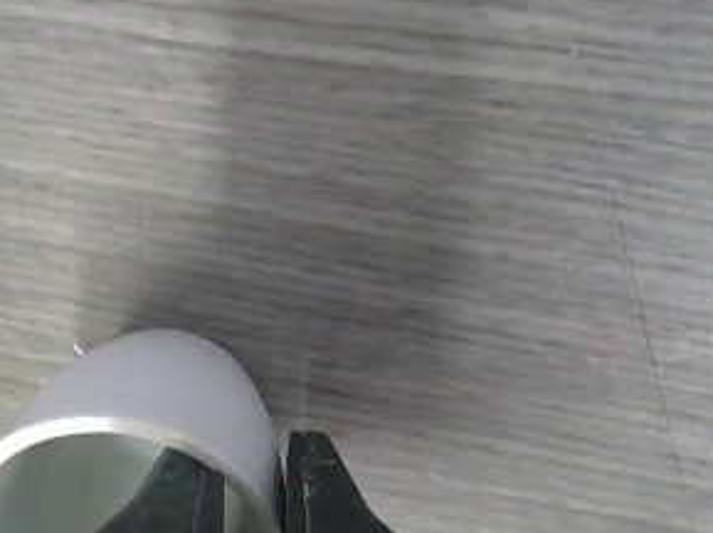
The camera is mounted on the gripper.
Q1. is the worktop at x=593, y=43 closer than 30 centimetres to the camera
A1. Yes

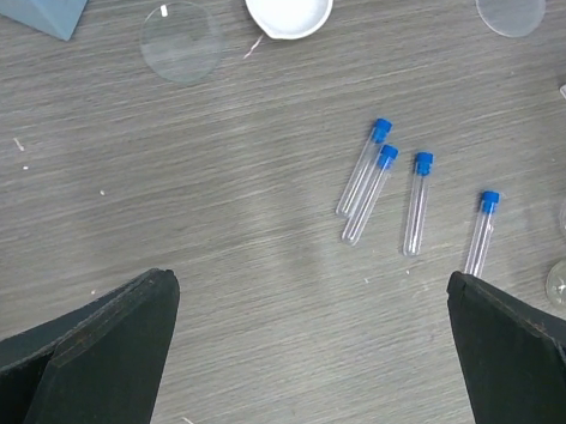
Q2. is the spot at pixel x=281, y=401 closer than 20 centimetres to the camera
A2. No

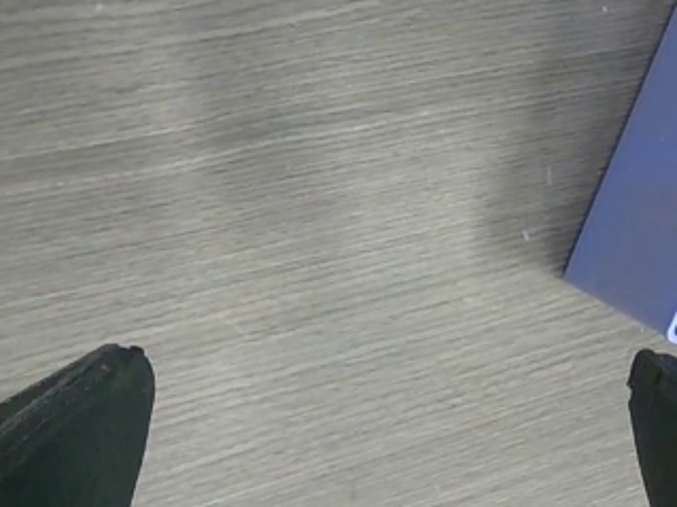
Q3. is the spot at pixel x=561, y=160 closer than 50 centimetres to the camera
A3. Yes

